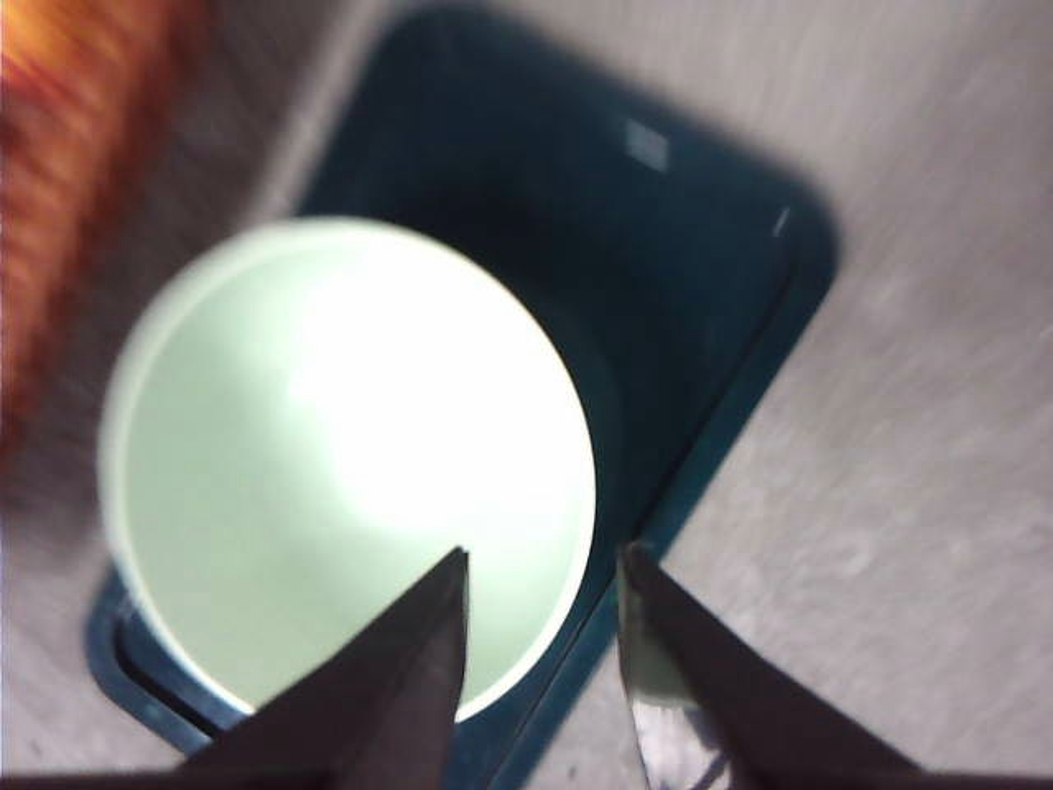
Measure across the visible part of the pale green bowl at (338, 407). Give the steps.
True size: about 13.1 cm
Edge pixels: (101, 457), (592, 476)
Size in the image = sqrt((592 - 101)^2 + (476 - 457)^2) = 491 px
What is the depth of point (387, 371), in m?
0.232
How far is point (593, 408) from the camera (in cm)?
24.1
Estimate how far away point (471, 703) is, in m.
0.192
